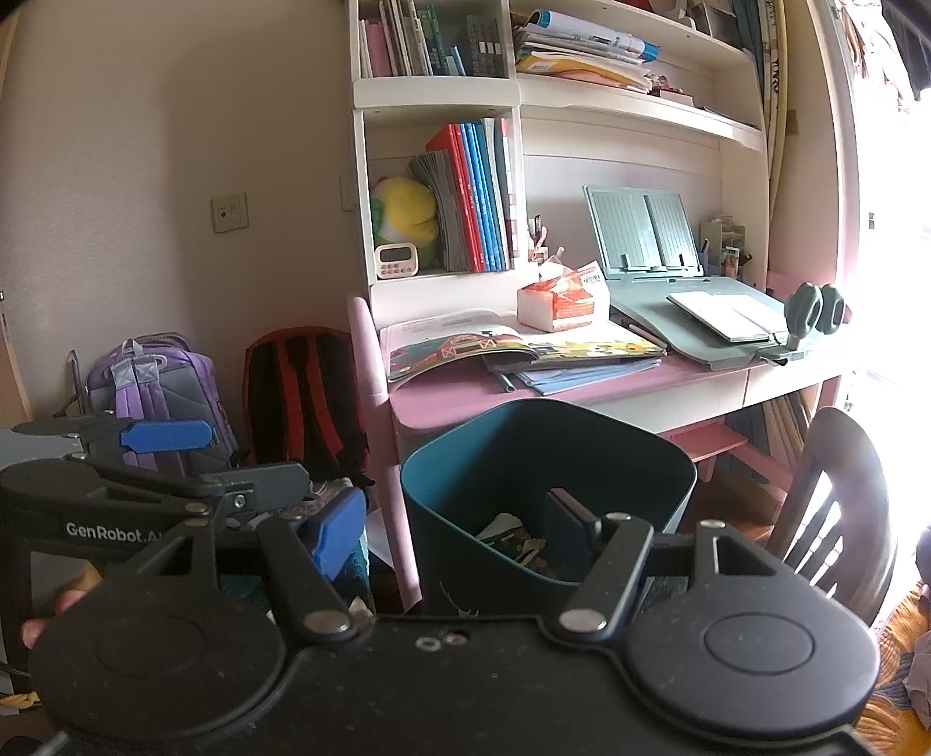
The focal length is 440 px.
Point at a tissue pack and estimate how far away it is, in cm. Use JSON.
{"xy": [562, 300], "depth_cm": 62.8}
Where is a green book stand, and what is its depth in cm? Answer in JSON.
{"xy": [646, 239], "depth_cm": 90.6}
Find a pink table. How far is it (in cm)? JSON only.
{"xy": [466, 402], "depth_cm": 49.7}
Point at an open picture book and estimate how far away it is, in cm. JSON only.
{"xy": [524, 349], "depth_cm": 52.2}
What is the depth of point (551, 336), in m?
0.629
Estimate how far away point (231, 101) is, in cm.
70.7
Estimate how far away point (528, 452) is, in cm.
49.0
